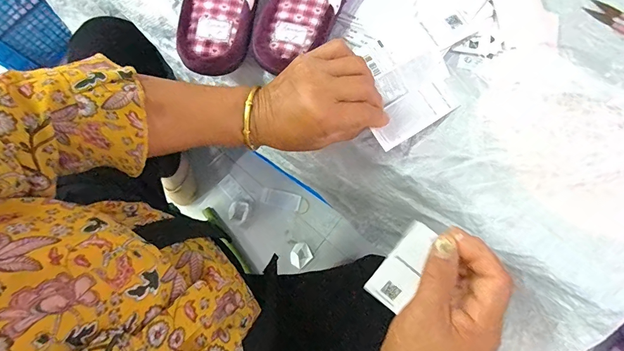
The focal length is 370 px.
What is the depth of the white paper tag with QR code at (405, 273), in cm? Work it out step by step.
Edges: (433, 230), (380, 302)
Physical size: about 8.7 cm
Apparent size = sqrt((433 - 380)^2 + (302 - 230)^2) = 89 px
Depth = focal length * physical size / apparent size = 370 * 8.7 / 89 = 36.2 cm
